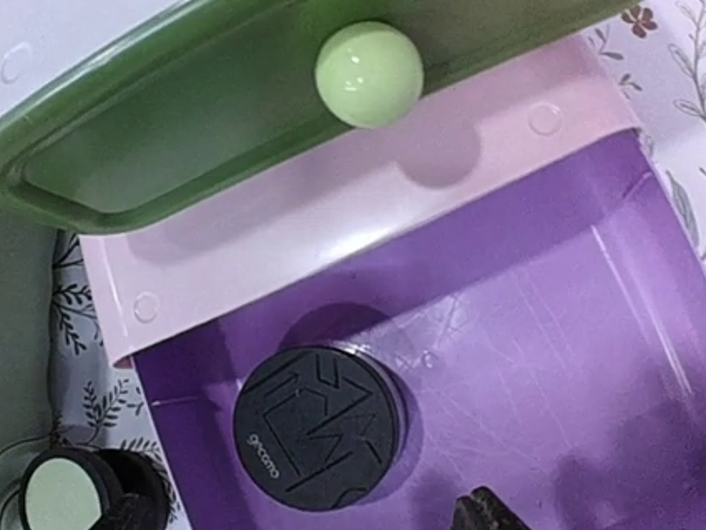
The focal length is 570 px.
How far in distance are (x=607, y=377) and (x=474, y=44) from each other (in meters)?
0.138

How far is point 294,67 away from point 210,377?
0.153 m

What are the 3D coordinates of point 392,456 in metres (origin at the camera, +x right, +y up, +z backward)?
(0.015, -0.068, -0.195)

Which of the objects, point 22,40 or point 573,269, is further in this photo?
point 573,269

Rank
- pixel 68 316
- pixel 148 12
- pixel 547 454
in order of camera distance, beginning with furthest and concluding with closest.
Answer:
1. pixel 68 316
2. pixel 547 454
3. pixel 148 12

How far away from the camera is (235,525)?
0.678ft

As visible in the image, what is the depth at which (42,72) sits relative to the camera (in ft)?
0.339

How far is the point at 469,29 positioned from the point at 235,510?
0.192 meters

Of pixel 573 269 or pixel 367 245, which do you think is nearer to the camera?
pixel 367 245

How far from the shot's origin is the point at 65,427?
0.265m

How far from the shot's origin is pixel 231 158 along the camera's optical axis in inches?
6.02

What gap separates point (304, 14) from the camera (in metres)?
0.105

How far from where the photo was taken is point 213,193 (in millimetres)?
162

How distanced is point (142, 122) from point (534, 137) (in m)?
0.103

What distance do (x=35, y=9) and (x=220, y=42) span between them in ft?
0.165

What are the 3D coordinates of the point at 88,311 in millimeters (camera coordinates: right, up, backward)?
(-136, -25, -271)

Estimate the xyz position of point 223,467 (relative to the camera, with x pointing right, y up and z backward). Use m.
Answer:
(-0.052, -0.084, -0.218)

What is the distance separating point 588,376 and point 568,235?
0.180ft

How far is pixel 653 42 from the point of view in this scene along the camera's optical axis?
214 millimetres

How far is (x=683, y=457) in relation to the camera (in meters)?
0.187

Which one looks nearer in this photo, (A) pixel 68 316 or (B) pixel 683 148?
(B) pixel 683 148

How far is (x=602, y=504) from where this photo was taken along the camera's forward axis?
194mm

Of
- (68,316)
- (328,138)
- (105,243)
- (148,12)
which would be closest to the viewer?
(148,12)
